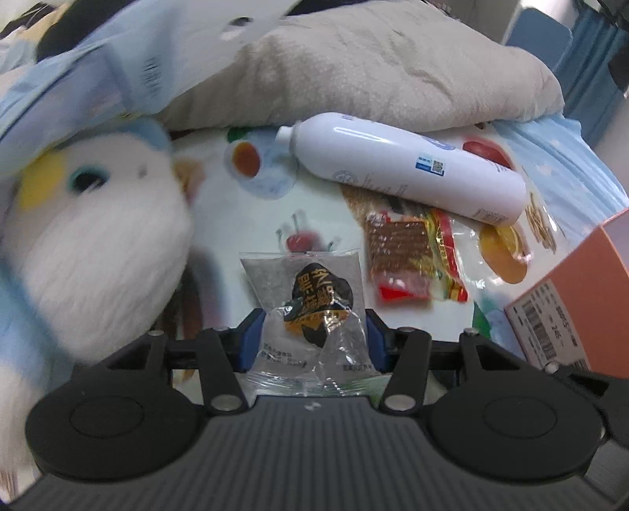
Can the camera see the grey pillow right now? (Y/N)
Y

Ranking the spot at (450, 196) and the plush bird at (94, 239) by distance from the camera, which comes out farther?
the spot at (450, 196)

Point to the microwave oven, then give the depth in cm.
I don't see the microwave oven anywhere in the frame.

